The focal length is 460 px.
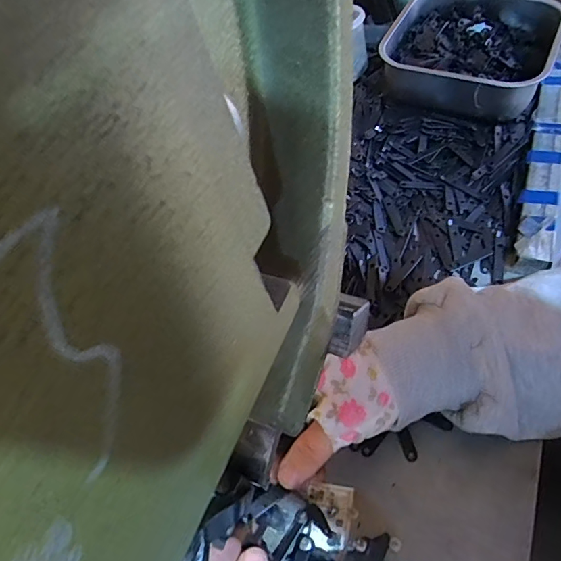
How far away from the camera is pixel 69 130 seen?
0.207 feet

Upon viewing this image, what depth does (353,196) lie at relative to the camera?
1.502 feet

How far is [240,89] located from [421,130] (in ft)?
1.333

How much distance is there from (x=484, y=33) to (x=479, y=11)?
0.141ft

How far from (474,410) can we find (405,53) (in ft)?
1.368

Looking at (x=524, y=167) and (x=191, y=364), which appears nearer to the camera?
(x=191, y=364)

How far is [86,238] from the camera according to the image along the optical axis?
7.0 centimetres

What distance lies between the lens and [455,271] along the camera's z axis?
407 millimetres

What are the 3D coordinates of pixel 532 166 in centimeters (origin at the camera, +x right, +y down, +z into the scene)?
(24.7, -11.1, 43.1)

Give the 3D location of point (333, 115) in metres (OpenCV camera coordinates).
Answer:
(0.017, -0.052, 0.142)

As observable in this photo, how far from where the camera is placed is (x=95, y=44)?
6.3cm

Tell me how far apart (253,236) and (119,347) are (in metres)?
0.049

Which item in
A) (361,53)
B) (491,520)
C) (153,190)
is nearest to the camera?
(153,190)

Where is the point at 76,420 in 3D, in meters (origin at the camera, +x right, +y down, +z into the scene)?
(-0.033, 0.022, 0.077)

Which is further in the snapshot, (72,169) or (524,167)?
(524,167)

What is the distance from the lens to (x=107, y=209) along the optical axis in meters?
0.072

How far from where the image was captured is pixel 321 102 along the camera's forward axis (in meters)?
0.141

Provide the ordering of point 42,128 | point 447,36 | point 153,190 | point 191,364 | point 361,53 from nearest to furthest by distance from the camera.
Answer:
point 42,128
point 153,190
point 191,364
point 447,36
point 361,53

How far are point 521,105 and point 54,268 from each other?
512mm

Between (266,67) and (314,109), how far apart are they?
21 millimetres

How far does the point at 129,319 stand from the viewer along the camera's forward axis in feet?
0.271

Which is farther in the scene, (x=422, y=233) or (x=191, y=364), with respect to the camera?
(x=422, y=233)

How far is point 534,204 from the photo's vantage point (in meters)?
0.404
